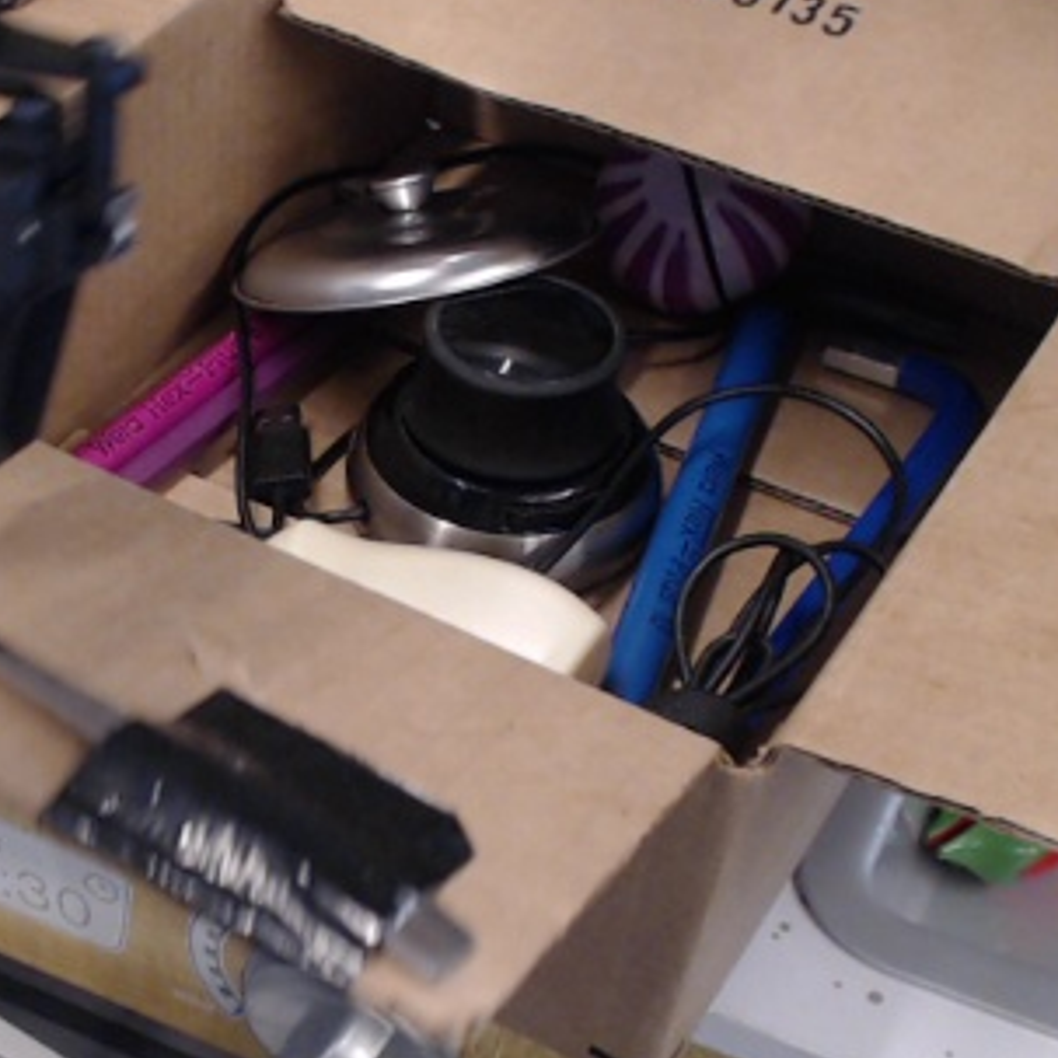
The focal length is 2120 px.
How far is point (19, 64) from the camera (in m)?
0.300
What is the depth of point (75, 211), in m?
0.310
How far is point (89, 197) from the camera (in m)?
0.309
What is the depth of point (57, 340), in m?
0.336
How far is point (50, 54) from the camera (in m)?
0.307
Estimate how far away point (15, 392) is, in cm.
34.1
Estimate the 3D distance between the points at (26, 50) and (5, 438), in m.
0.062
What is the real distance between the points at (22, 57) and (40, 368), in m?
0.052
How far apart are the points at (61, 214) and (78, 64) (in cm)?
2.1
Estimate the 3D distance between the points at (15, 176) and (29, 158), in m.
0.006
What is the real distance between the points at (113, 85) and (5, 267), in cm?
3.0
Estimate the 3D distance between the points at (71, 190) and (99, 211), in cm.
0.7
